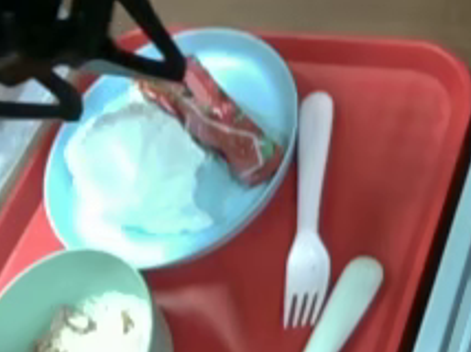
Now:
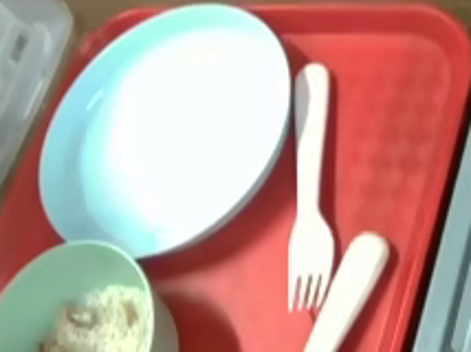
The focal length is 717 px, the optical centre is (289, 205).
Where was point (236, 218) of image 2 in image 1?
[238, 236]
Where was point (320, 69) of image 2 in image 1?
[325, 98]
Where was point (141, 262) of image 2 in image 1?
[143, 272]
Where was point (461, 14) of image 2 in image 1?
[462, 54]
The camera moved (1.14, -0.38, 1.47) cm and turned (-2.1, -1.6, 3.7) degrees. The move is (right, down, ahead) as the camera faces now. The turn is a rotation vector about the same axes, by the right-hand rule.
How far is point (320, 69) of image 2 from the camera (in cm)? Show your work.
Match in image 1: (325, 98)
Lens distortion: small
Corrected for the turn = (325, 98) rotated by (2.1, 1.6, -3.7) degrees = (337, 68)
Parallax in x = 337 - 320 = 17 px
Pixels from centre = 337 - 289 = 48 px
Depth = (focal length * move right - pixels from centre * move ahead) / parallax = (717 * 1.14 - 48 * 1.47) / 17 = (817.38 - 70.56) / 17 = 746.82 / 17 = 43.9 cm
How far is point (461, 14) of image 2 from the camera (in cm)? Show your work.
Match in image 1: (462, 54)
Lens distortion: small
Corrected for the turn = (462, 54) rotated by (2.1, 1.6, -3.7) degrees = (474, 13)
Parallax in x = 474 - 461 = 13 px
Pixels from centre = 474 - 289 = 185 px
Depth = (focal length * move right - pixels from centre * move ahead) / parallax = (717 * 1.14 - 185 * 1.47) / 13 = (817.38 - 271.95) / 13 = 545.43 / 13 = 42.0 cm
